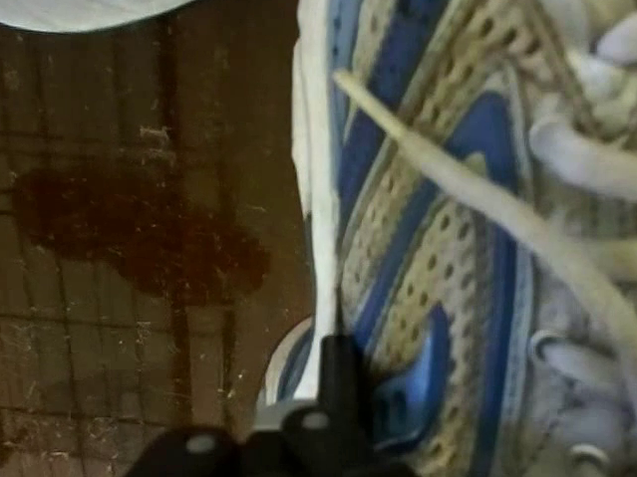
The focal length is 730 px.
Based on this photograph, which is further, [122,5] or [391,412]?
[122,5]

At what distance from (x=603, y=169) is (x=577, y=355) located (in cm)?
3.1

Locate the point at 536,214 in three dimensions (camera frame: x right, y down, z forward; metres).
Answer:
(0.034, -0.004, 0.114)

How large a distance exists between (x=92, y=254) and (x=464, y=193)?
35.3 centimetres

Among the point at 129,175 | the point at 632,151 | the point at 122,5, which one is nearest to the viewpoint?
the point at 632,151

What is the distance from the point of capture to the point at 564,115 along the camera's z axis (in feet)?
0.362

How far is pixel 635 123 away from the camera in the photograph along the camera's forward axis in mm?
109

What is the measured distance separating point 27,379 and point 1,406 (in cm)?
2.9

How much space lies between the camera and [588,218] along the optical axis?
0.371 ft

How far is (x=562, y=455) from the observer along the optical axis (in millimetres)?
121

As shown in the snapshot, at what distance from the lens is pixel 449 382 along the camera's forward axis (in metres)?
0.129

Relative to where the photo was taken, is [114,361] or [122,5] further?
[114,361]

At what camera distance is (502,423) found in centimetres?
12.5

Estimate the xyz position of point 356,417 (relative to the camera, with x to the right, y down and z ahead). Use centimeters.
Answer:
(0.7, 3.2, 12.7)

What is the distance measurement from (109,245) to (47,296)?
5.5cm

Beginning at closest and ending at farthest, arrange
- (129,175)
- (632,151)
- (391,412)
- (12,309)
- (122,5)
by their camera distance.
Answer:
(632,151) < (391,412) < (122,5) < (129,175) < (12,309)

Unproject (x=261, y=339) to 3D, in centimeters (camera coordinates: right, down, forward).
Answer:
(-3.4, 6.1, 43.7)

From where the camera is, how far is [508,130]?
11.5cm

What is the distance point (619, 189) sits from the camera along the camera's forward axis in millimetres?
109

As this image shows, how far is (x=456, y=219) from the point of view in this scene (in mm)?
122

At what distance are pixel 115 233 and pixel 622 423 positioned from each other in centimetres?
35.6

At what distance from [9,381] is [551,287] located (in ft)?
1.427

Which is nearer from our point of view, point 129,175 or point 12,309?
point 129,175
